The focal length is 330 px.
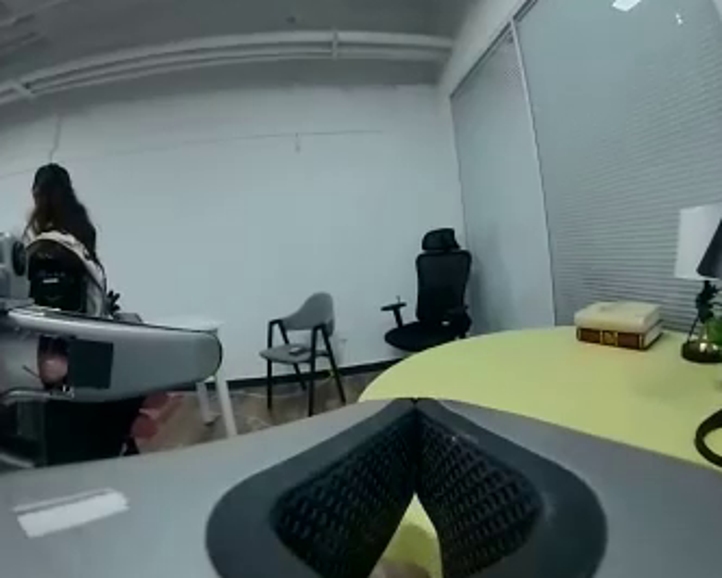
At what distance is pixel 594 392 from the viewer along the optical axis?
589mm

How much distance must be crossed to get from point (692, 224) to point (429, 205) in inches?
89.51

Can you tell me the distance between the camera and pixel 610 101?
3.012ft

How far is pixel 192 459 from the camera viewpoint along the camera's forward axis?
7.8 centimetres

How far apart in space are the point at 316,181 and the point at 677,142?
247.6 centimetres

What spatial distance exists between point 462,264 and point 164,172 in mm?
2633

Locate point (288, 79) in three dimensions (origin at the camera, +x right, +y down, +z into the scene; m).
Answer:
(-0.720, -1.846, 2.586)

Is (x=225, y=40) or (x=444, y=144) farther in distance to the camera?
(x=444, y=144)

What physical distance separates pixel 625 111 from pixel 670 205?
0.409 metres

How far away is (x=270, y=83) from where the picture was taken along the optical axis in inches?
101.62

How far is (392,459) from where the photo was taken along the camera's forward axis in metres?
0.103

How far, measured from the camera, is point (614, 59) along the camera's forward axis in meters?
0.832

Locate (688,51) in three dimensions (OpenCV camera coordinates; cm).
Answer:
(99.8, -70.6, 53.1)

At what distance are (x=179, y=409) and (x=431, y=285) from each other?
217.3 cm

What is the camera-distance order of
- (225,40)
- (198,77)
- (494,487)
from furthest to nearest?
(198,77) → (225,40) → (494,487)

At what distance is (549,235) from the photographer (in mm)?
1507

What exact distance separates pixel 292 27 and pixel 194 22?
896 millimetres

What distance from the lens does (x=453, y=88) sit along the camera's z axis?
91.54 inches

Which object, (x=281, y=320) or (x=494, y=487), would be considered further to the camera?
(x=281, y=320)

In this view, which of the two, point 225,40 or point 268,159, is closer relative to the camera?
point 225,40

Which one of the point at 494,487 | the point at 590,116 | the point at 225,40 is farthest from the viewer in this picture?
the point at 225,40

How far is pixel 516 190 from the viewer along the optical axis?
5.761 feet

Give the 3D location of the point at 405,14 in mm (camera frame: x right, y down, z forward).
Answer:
(321, -2472, 2314)
